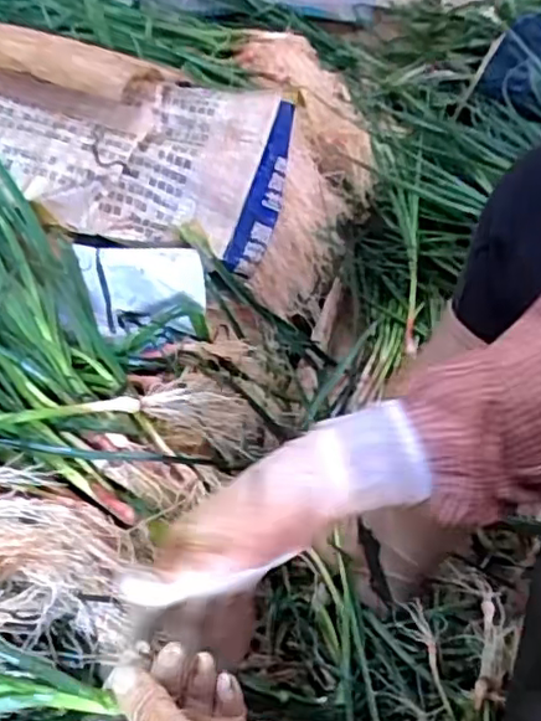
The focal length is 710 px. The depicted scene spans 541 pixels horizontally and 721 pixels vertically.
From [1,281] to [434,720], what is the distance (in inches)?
20.14

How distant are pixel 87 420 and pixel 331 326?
0.423 meters

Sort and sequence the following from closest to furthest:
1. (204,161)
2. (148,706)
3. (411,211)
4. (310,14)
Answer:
(148,706) < (204,161) < (411,211) < (310,14)

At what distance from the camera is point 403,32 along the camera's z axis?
1.530 meters

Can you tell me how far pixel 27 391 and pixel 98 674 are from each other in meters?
0.224

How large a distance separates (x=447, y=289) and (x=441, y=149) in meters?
0.201

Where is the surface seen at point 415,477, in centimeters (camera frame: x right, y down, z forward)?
(8.2, 6.6, 39.7)

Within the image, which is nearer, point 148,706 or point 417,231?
point 148,706

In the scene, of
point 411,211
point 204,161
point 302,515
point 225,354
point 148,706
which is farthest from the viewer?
point 411,211

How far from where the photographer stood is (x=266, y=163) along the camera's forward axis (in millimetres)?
755

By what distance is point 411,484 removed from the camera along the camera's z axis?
0.400 metres

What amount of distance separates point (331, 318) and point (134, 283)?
1.005 feet

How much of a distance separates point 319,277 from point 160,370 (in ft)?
1.015

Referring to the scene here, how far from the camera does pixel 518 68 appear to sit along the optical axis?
113.0cm

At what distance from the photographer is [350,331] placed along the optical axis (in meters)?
0.967

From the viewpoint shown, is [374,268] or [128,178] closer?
[128,178]

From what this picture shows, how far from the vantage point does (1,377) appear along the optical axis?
57.2cm

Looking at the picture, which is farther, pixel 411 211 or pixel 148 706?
pixel 411 211

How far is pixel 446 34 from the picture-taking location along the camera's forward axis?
1.484 meters

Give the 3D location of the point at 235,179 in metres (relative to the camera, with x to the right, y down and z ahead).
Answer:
(-0.036, -0.187, 0.751)

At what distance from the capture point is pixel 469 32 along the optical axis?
119.4 centimetres

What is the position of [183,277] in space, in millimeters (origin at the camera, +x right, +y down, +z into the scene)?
(-83, -79, 690)

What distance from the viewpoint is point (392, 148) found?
35.51 inches
